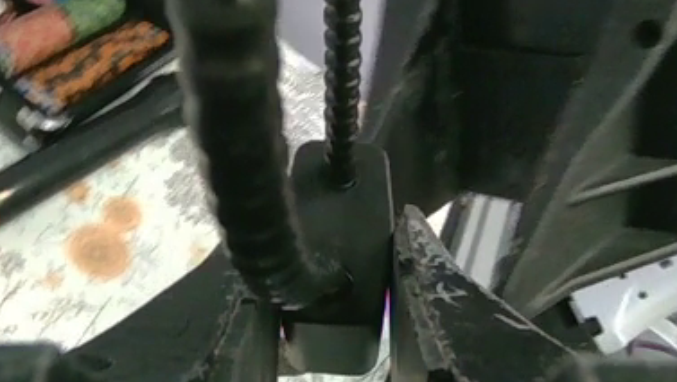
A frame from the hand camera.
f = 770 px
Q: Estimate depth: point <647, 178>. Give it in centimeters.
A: 20.5 cm
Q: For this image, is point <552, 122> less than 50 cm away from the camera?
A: yes
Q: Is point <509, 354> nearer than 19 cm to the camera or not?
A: yes
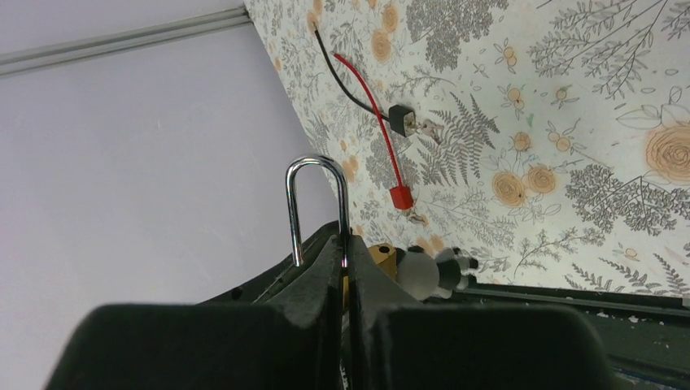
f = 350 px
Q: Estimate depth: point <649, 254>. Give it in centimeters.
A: 27.0 cm
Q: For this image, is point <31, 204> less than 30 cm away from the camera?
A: no
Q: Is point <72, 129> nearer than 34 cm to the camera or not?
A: no
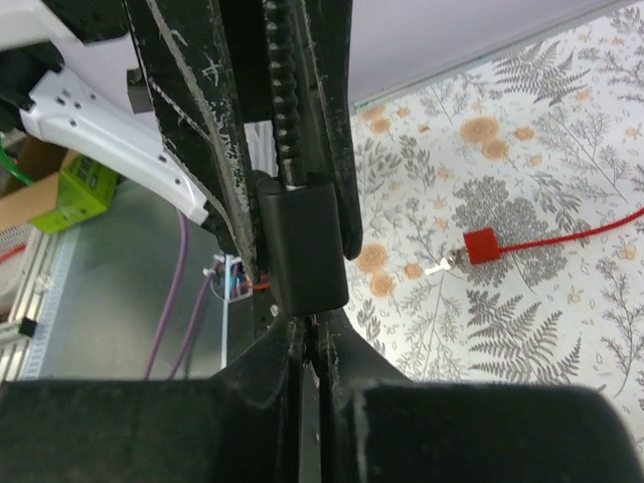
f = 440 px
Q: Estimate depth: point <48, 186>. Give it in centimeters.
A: 71.2 cm
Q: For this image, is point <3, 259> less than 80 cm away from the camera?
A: no
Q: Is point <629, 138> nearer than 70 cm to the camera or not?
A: yes
